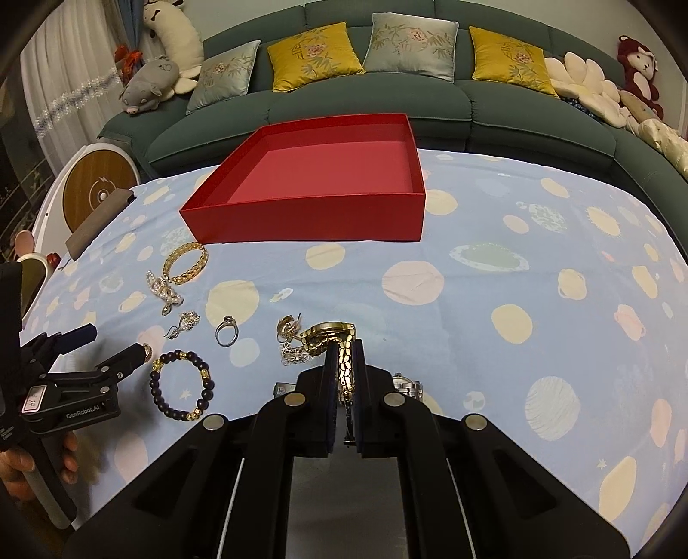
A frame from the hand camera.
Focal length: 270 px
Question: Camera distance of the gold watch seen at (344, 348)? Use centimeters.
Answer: Its depth is about 12.0 cm.

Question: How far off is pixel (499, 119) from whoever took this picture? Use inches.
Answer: That's 25.1 in.

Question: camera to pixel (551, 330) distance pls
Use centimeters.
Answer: That's 15.2 cm.

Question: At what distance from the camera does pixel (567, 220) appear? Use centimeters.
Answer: Roughly 22.3 cm.

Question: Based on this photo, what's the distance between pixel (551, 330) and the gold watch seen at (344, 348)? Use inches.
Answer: ~6.3 in

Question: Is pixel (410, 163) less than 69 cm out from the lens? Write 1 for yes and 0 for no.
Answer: 1

